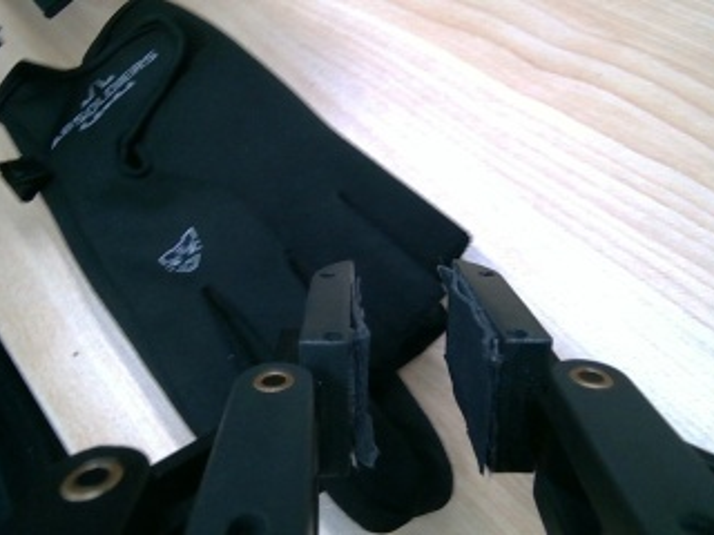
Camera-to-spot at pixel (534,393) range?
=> 7.3 cm
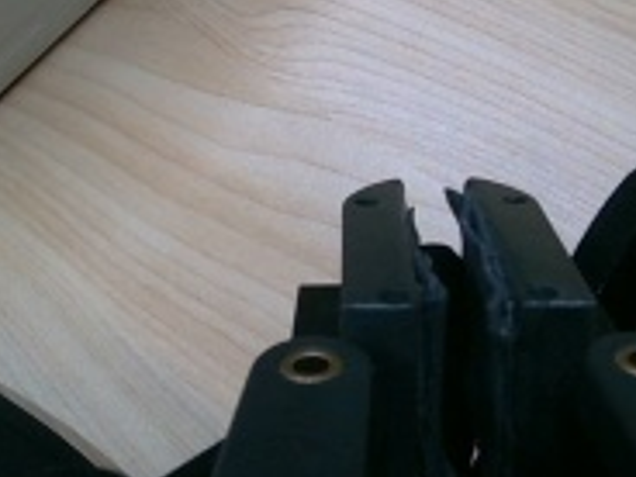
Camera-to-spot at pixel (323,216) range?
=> 21.8 cm
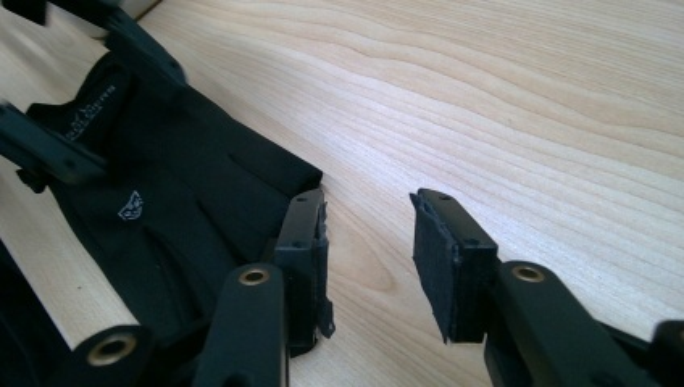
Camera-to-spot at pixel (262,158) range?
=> 18.2 cm
